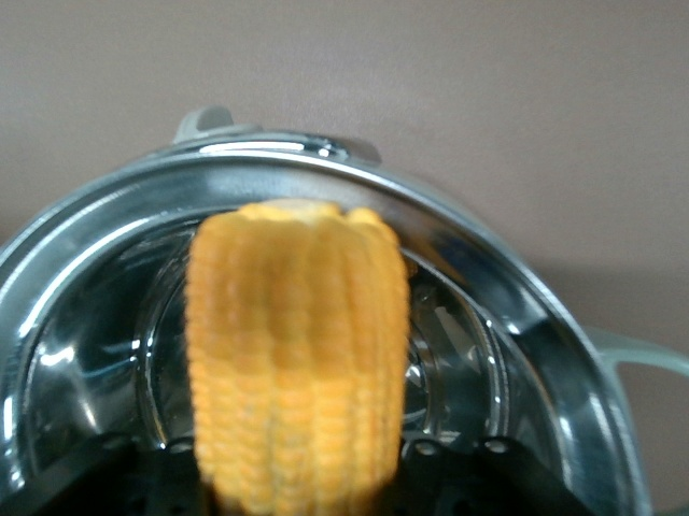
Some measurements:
Could you estimate how far the point at (575, 57) is from the camera in mm? Format: JSON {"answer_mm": 216}
Could you estimate how far the corn near (295, 354) is from the camera in mm? Format: JSON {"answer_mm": 104}
From where this photo was taken, how far away is the point at (135, 328) in mm? Format: JSON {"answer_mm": 178}
Am I right that the point at (370, 239) is closer to the camera than the point at (190, 97), or not? Format: JSON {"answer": true}
farther from camera: the point at (366, 491) than the point at (631, 410)? Format: JSON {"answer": false}
